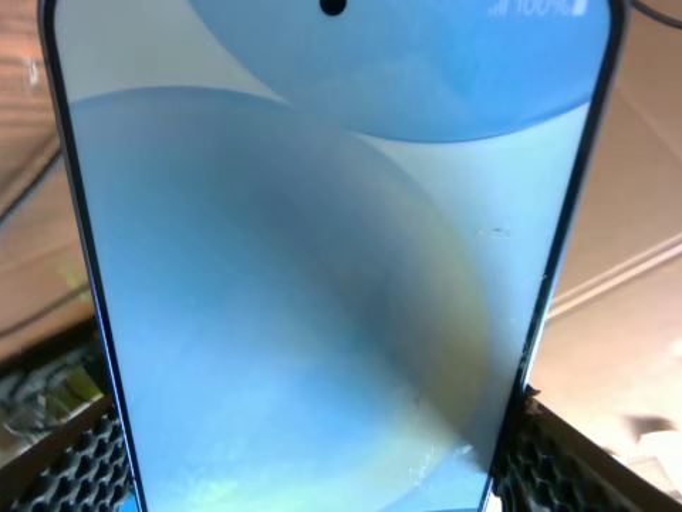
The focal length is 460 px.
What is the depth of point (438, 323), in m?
0.08
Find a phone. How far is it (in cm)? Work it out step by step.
Pixel: (327, 148)
Opposite edges: (87, 255), (560, 255)
Size in pixels = 560 - 87 = 473 px
Real size ≈ 7.3 cm
Distance = focal length · real size / size in pixels = 460 · 7.3 / 473 = 7.1 cm
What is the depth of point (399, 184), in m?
0.07
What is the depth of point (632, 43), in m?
0.65
